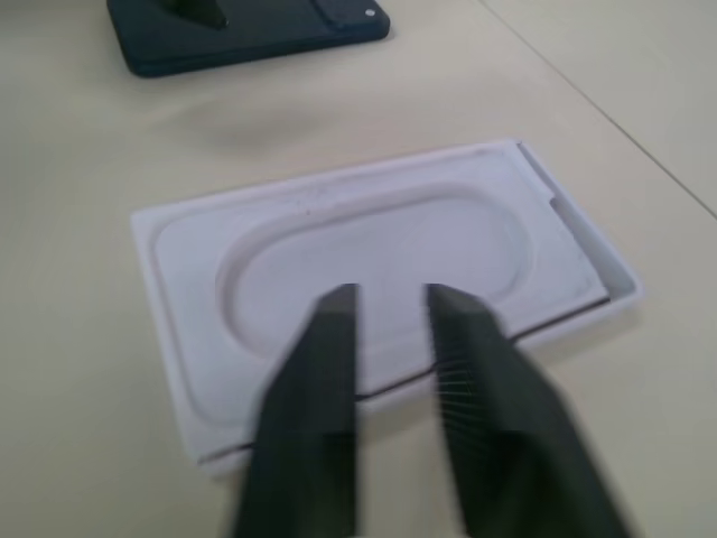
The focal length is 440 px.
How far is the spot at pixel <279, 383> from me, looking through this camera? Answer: It's about 0.070 m away.
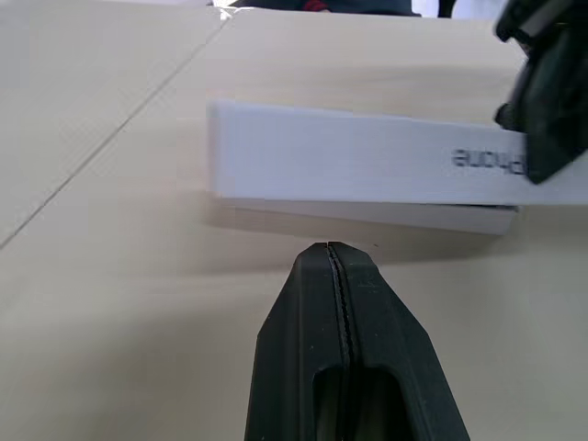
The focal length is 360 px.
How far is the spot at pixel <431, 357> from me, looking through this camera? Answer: It's about 0.060 m away.
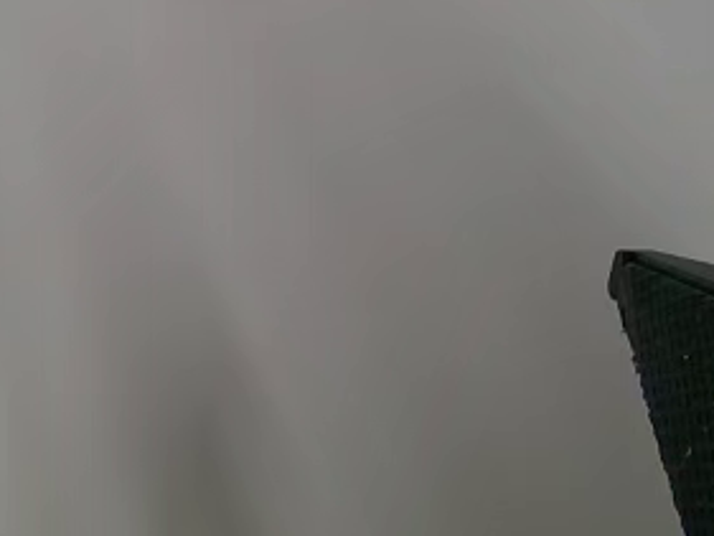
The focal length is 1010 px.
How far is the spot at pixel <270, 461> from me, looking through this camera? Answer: It's about 0.168 m away.
